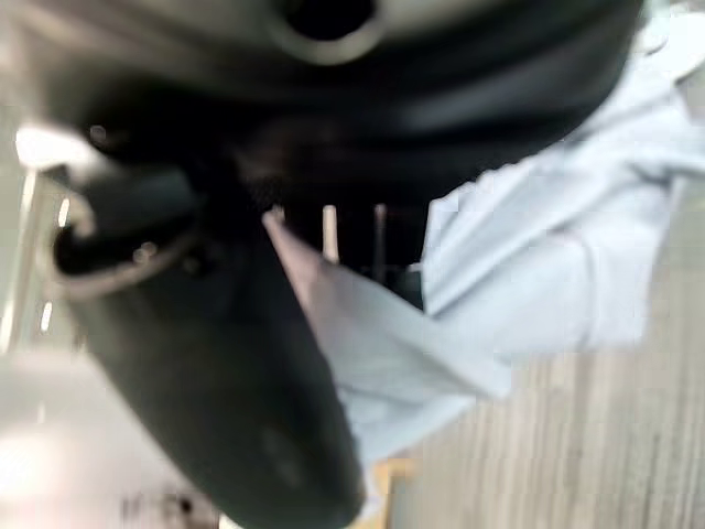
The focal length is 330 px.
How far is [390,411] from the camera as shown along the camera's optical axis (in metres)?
0.120

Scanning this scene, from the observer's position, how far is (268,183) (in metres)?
0.074

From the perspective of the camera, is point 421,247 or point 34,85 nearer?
point 34,85

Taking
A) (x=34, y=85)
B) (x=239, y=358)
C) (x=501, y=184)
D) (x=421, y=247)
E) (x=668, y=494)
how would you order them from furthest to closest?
(x=668, y=494) > (x=501, y=184) > (x=421, y=247) > (x=239, y=358) > (x=34, y=85)

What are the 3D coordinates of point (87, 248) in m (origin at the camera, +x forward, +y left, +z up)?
(0.063, 0.050, 0.005)

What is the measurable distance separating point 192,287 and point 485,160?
0.219 ft

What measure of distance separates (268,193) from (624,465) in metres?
0.910

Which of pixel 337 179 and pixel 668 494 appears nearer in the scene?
pixel 337 179

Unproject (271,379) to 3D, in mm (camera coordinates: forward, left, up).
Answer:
(73, 17, -23)

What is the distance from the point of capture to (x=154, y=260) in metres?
0.063

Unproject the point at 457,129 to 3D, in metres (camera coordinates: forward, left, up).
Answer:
(0.064, -0.021, 0.028)

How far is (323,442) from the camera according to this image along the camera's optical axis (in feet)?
0.264

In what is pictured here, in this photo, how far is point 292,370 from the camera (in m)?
0.075

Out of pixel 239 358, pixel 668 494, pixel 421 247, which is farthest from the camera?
pixel 668 494

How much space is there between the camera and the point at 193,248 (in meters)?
0.064

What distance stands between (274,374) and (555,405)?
3.118ft

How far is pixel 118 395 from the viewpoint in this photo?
73 mm

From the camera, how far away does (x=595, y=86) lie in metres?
0.062

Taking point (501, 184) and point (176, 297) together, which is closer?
point (176, 297)

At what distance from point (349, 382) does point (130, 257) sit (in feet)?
0.249

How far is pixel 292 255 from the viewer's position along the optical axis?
10.6 cm

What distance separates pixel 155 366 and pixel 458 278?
0.107 meters
